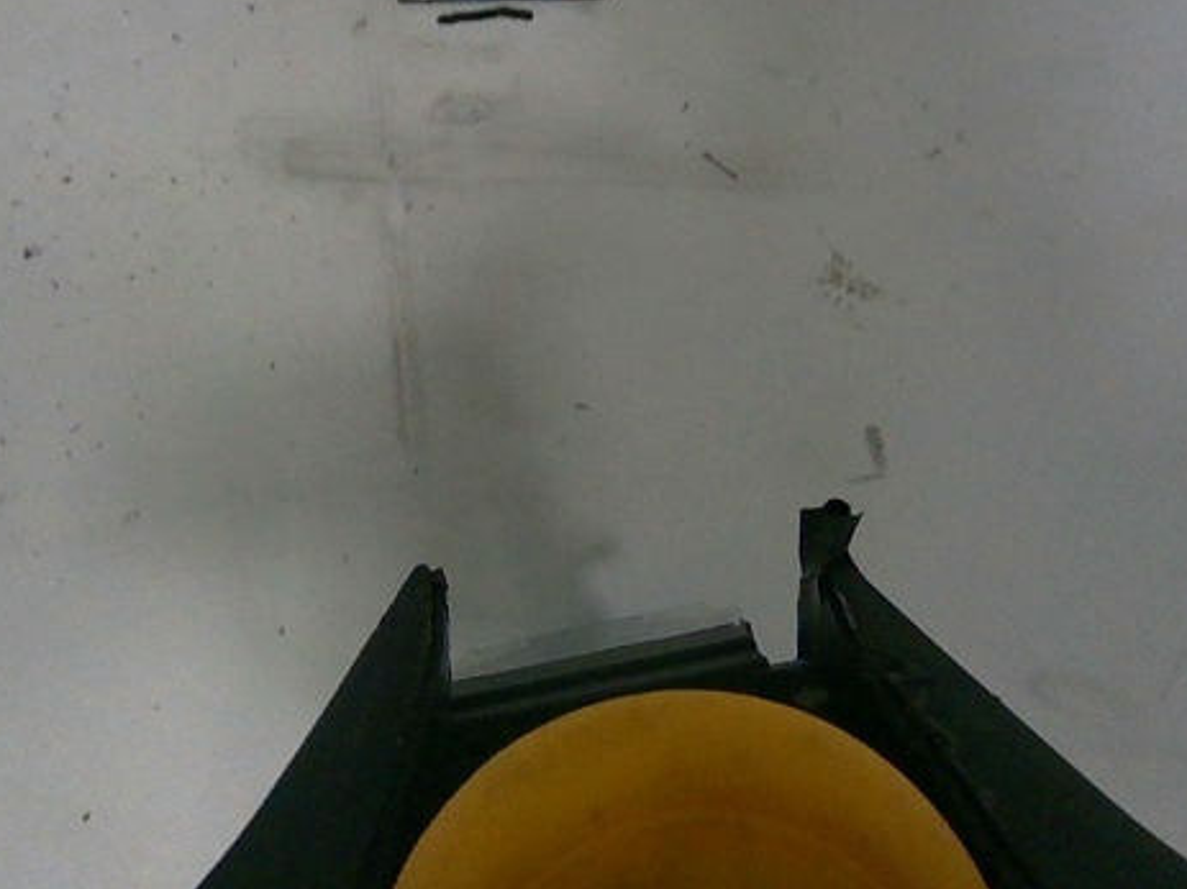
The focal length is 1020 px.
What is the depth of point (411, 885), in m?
0.063
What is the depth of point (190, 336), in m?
0.151
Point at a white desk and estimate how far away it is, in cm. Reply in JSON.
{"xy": [65, 365], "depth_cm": 15.1}
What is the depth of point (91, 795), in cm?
14.2
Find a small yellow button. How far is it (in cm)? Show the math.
Location: (693, 823)
Edge pixels: (434, 822), (947, 822)
Span in the image = 947 - 434 = 513 px
True span ≈ 3.2 cm
Depth = focal length × true span / span in the image = 1020 × 3.2 / 513 = 6.4 cm
